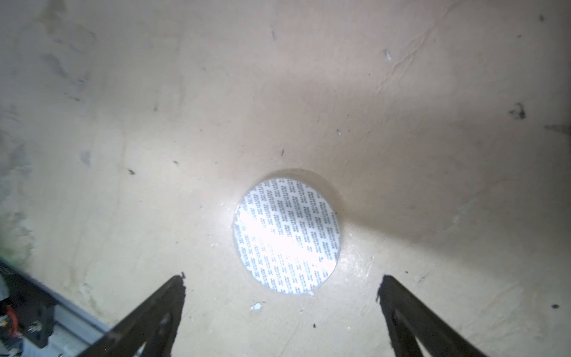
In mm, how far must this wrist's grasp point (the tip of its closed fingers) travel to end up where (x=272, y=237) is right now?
60

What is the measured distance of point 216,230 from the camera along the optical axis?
17.8 centimetres

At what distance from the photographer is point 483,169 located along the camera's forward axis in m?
0.122

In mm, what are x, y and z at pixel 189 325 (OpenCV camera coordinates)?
(-93, 139, 200)

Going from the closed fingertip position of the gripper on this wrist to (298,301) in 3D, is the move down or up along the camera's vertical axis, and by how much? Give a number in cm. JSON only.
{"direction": "down", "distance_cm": 4.6}

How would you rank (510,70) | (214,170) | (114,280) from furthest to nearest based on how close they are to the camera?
(114,280)
(214,170)
(510,70)

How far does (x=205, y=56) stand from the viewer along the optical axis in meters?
0.162

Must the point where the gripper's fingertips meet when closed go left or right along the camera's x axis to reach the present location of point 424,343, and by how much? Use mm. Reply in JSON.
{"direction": "right", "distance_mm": 47}

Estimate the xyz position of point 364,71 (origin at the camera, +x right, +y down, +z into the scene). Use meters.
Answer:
(0.054, -0.065, 0.133)

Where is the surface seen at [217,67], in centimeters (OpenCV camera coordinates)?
(-5.2, -8.1, 16.0)

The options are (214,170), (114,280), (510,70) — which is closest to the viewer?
(510,70)

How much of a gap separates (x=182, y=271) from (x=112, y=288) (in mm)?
104

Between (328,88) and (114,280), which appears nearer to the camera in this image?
(328,88)

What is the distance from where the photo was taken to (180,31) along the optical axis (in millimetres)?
165

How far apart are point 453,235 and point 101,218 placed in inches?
12.53

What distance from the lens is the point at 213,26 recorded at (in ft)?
0.515

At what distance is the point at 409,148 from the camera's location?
13.1cm

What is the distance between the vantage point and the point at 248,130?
159 millimetres

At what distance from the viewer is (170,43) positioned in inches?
6.65

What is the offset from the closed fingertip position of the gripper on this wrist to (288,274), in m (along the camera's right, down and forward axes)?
(0.004, 0.019, 0.059)

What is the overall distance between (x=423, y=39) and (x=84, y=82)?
11.61 inches

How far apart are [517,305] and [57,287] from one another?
0.450m

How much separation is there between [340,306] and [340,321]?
12 millimetres

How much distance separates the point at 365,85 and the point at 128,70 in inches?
8.12

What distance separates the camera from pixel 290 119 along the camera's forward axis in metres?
0.149

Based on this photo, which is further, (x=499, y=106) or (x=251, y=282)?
(x=251, y=282)

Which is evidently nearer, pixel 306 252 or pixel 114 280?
pixel 306 252
